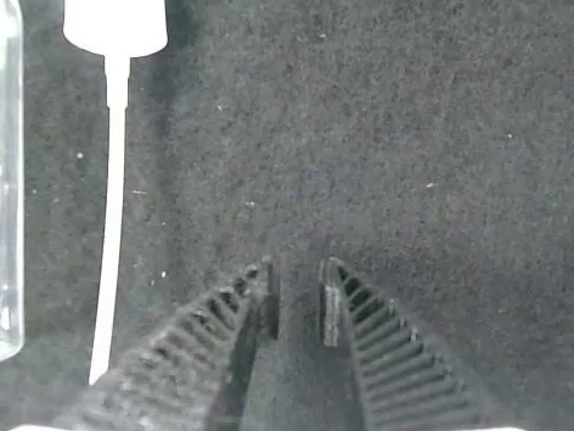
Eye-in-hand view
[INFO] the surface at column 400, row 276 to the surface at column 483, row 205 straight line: 3.1 cm
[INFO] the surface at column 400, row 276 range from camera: 15.5 cm
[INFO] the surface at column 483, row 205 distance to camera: 15.3 cm
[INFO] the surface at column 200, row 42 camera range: 16.3 cm
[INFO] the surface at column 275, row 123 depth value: 16.1 cm
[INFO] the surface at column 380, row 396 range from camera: 9.1 cm
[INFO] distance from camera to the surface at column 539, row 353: 15.0 cm
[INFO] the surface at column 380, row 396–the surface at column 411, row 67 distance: 10.0 cm
